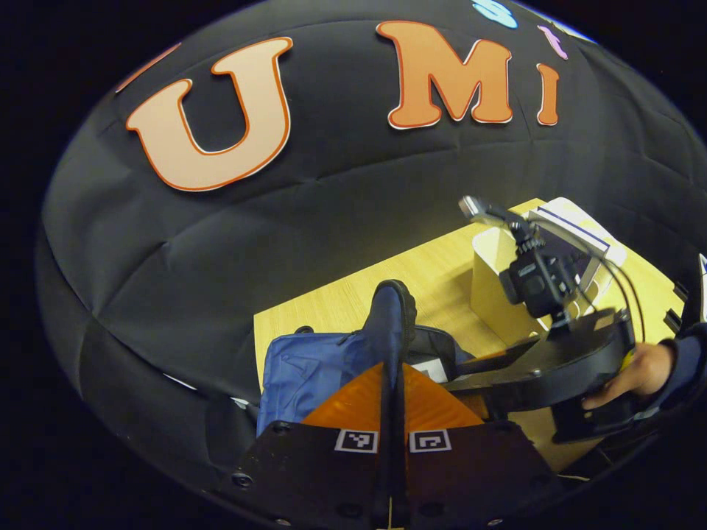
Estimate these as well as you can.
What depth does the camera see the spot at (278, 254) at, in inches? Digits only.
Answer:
21.4
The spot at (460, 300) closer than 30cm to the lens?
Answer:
No
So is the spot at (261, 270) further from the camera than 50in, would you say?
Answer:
No
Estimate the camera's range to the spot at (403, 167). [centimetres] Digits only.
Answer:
46.6
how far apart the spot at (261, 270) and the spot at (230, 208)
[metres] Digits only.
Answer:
0.202
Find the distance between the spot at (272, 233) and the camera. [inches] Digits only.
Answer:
19.7
